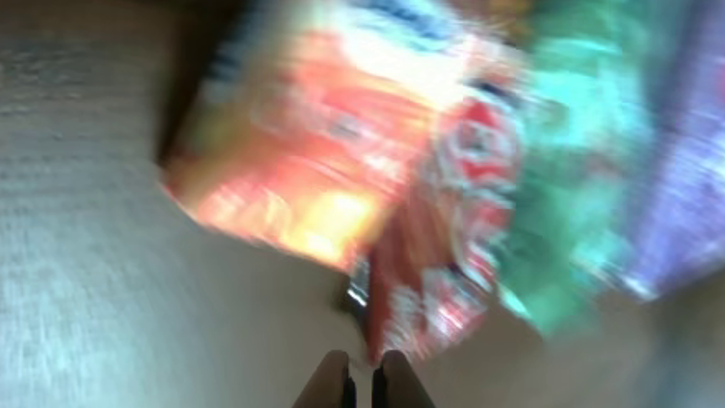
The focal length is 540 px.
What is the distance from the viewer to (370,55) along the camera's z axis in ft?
0.415

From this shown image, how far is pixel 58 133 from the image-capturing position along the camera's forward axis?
0.124 metres

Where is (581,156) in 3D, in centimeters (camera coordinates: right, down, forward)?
(7.0, -1.5, 17.3)

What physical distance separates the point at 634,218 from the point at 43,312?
190mm

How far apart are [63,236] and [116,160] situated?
0.023m

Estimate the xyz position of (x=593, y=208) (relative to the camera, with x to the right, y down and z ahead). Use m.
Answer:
(0.078, 0.001, 0.182)

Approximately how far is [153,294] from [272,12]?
0.087 meters

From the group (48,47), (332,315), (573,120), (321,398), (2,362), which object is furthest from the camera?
(332,315)

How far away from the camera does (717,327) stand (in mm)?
453

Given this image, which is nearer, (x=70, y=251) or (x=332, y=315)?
(x=70, y=251)

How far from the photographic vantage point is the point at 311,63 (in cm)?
12.0

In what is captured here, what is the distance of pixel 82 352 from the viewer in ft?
0.488

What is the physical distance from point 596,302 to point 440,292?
0.174m

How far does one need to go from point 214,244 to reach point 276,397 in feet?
0.232

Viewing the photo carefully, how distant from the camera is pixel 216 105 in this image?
12.2cm

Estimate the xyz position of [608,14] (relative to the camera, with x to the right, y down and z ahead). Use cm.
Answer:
(7.6, -5.9, 16.5)

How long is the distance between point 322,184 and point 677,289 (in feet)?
1.095

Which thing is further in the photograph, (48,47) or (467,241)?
(467,241)

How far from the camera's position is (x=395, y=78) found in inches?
5.23

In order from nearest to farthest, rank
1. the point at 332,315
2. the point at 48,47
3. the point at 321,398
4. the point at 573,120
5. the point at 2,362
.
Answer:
1. the point at 321,398
2. the point at 48,47
3. the point at 2,362
4. the point at 573,120
5. the point at 332,315

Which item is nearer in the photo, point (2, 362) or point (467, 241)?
point (2, 362)

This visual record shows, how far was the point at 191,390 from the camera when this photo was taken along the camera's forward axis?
0.175m

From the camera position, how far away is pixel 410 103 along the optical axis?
139 mm
